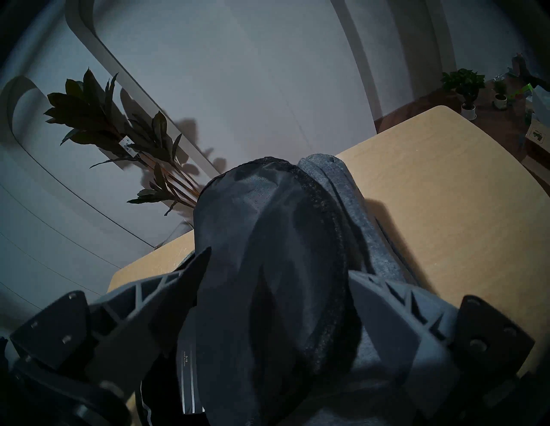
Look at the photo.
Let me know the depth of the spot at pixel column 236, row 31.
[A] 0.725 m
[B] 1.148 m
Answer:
B
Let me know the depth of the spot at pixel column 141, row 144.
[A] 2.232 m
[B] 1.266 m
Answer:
B
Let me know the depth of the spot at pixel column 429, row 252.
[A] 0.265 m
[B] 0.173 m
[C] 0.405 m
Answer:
A
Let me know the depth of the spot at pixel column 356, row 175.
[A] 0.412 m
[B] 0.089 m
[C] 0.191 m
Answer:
A
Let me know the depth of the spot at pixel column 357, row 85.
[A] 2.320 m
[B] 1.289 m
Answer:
B
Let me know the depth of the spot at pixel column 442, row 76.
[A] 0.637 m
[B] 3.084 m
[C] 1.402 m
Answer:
C
